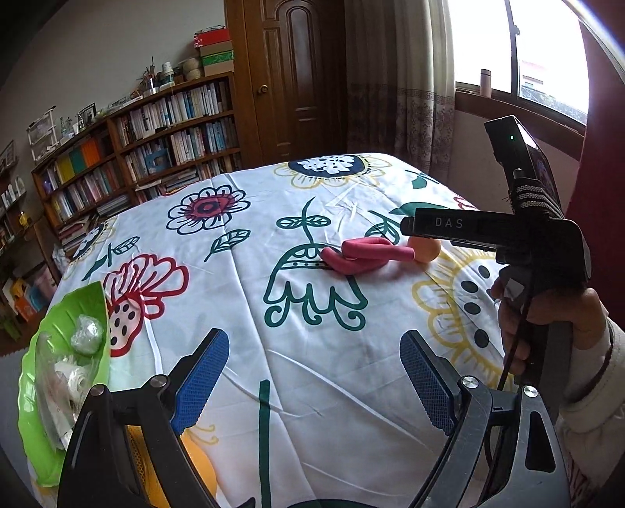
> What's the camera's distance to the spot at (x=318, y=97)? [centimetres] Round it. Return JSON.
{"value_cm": 148}
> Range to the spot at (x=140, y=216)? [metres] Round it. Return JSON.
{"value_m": 0.38}
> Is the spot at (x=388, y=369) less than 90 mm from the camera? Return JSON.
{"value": false}
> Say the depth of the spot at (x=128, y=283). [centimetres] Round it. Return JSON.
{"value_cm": 24}
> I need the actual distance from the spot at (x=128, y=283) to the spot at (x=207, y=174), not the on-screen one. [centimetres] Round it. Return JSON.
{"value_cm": 139}
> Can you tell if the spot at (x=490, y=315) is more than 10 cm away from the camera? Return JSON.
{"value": true}
